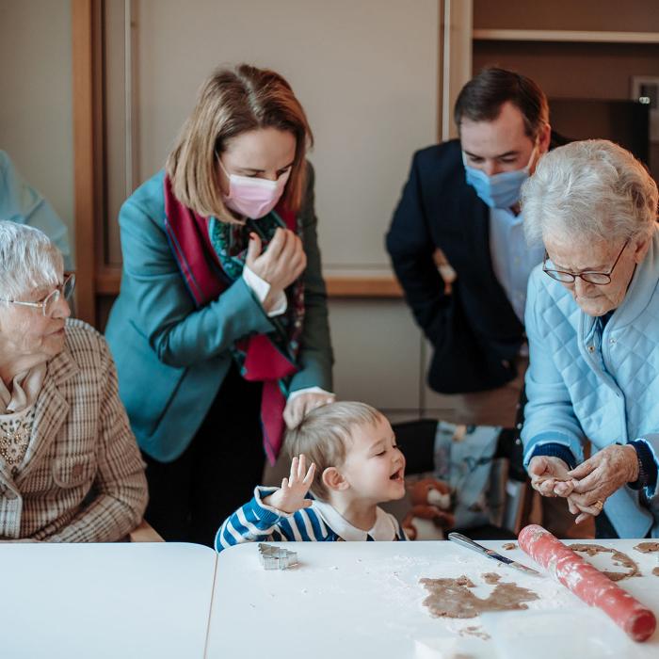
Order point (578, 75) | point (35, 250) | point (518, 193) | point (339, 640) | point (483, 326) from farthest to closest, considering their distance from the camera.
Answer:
point (578, 75) > point (483, 326) > point (518, 193) > point (35, 250) > point (339, 640)

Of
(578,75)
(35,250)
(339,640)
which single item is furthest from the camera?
(578,75)

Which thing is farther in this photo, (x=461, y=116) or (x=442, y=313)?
(x=442, y=313)

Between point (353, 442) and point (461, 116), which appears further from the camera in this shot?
point (461, 116)

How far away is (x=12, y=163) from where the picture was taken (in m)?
2.51

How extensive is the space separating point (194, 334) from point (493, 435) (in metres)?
1.02

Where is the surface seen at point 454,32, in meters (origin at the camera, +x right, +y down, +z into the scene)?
(0.40, -0.95, 2.96)

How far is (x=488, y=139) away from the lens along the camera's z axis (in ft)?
7.32

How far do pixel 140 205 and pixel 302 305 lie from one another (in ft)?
1.51

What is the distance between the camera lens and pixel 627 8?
330cm

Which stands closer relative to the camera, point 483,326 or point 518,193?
point 518,193

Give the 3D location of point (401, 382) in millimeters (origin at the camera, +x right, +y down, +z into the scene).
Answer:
(242, 179, 3100)

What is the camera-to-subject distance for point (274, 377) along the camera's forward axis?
2.21m

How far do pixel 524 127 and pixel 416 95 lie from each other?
0.78 m

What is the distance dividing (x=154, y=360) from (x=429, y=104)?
1.31 m

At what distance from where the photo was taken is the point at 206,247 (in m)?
2.16

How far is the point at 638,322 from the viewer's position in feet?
5.59

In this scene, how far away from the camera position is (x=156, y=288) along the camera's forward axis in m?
2.12

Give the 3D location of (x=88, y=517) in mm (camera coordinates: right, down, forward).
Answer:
(-493, 385, 1889)

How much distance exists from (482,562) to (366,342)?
1639 mm

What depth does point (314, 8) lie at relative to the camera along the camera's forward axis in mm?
2896

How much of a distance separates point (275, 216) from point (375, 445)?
2.01 ft

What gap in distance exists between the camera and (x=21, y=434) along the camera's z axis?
178 cm
